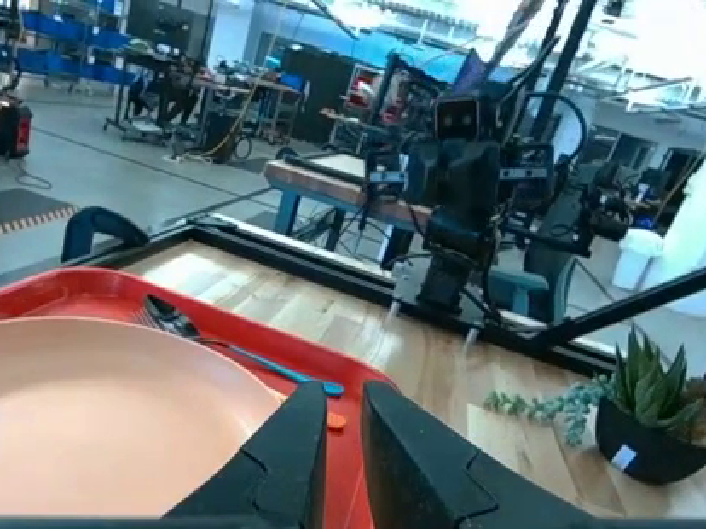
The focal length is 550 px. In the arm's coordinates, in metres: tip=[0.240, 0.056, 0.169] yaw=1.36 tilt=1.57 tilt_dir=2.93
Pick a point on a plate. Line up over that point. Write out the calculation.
Plate: pixel (34, 417)
Spot straight below the gripper: below the picture
Gap right in the picture: about -0.143 m
Gap up in the picture: about 0.212 m
Picture right, in the arm's axes = (cos(yaw), sin(yaw)) = (cos(1.36), sin(1.36)) = (0.209, 0.978)
Picture up, in the arm's axes = (-sin(yaw), cos(yaw)) = (-0.978, 0.209)
Move = gap right * picture right + gap up * picture up = -0.143 * (0.209, 0.978) + 0.212 * (-0.978, 0.209) = (-0.237, -0.096) m
Goal = tip + move = (0.240, 0.056) + (-0.237, -0.096) = (0.003, -0.040) m
Distance to move = sqrt((-0.237)^2 + (-0.096)^2) = 0.256 m
Already lined up (within 0.02 m)? 0.256 >= 0.02, so no
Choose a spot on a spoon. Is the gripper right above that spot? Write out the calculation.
Spoon: pixel (156, 313)
Spot straight below the gripper: below the picture
Gap right in the picture: about -0.109 m
Gap up in the picture: about 0.375 m
Picture right, in the arm's axes = (cos(yaw), sin(yaw)) = (cos(1.36), sin(1.36)) = (0.209, 0.978)
Picture up, in the arm's axes = (-sin(yaw), cos(yaw)) = (-0.978, 0.209)
Move = gap right * picture right + gap up * picture up = -0.109 * (0.209, 0.978) + 0.375 * (-0.978, 0.209) = (-0.390, -0.028) m
Goal = tip + move = (0.240, 0.056) + (-0.390, -0.028) = (-0.150, 0.028) m
Distance to move = sqrt((-0.390)^2 + (-0.028)^2) = 0.391 m
Lined up (within 0.02 m)? 0.391 >= 0.02, so no
